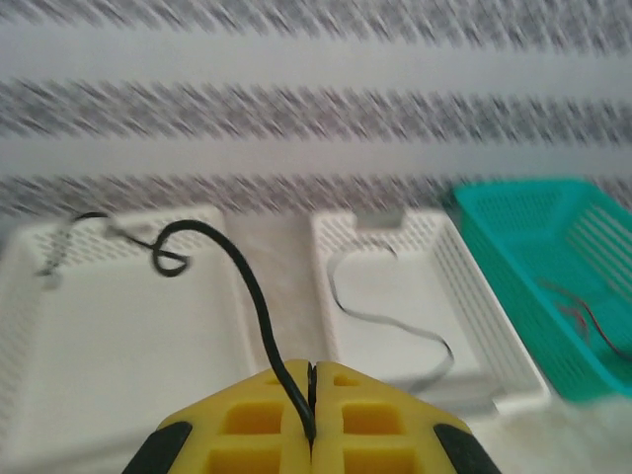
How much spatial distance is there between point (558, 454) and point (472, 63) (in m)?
0.476

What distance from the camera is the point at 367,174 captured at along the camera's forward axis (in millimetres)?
599

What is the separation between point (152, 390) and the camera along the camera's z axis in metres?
0.433

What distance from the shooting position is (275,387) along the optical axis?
0.078 metres

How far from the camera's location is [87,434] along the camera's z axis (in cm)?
39.5

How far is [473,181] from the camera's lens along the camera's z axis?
2.085ft

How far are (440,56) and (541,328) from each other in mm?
357

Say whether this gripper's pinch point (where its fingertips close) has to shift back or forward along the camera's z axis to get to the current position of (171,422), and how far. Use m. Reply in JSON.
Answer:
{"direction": "back", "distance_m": 0.028}

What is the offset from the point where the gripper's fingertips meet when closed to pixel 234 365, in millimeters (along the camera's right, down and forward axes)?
(-90, 115, 367)

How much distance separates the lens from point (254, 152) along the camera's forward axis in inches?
21.54

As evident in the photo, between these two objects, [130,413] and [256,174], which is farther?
[256,174]

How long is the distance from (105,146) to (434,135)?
18.03 inches

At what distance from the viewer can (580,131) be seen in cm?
59.3

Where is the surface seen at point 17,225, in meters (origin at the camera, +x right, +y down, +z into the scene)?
(-0.437, -0.022, 0.575)

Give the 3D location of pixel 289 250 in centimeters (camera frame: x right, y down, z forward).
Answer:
(-3.1, 1.6, 61.7)

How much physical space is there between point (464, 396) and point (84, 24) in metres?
0.601

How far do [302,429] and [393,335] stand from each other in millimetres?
474

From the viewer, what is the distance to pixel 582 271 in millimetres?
634

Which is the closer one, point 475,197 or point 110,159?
point 110,159

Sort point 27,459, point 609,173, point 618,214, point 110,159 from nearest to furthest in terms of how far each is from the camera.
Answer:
point 27,459, point 110,159, point 618,214, point 609,173

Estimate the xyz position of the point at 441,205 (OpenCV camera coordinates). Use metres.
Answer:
(0.226, -0.059, 0.663)

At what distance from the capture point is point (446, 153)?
23.27 inches

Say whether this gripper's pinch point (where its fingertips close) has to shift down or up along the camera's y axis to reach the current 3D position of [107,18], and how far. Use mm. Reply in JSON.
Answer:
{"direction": "up", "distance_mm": 272}

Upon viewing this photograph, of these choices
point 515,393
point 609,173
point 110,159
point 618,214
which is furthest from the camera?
point 609,173

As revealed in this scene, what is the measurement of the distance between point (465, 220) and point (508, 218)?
0.431 ft

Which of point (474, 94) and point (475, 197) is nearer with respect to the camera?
point (474, 94)

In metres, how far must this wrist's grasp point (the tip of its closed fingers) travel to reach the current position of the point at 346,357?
0.410
